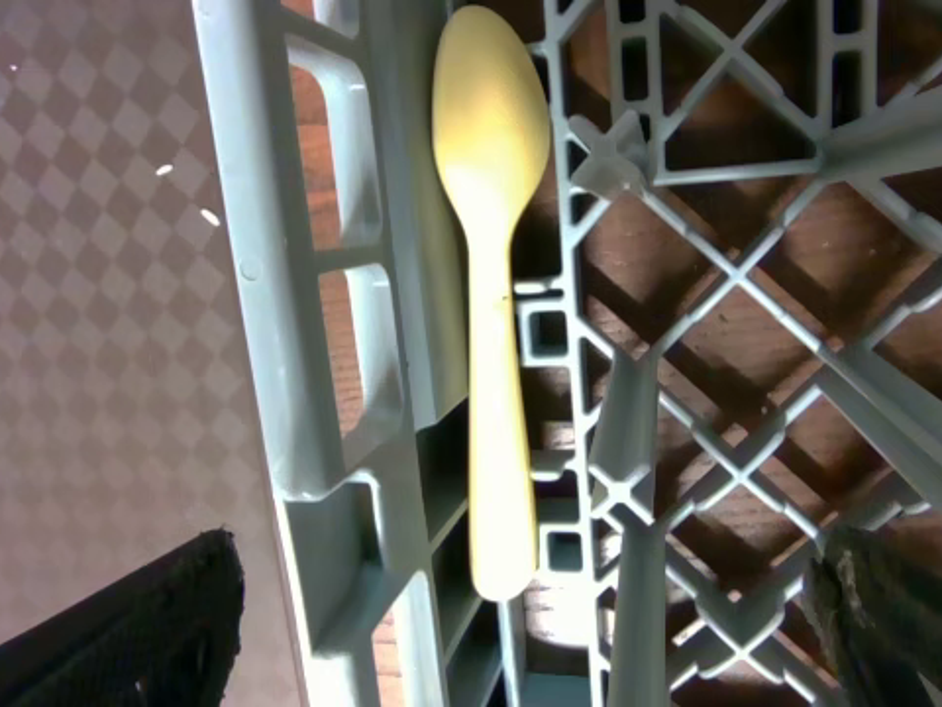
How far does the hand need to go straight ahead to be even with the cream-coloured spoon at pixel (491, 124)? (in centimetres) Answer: 8.7 cm
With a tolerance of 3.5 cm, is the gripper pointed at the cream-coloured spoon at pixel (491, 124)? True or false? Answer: False
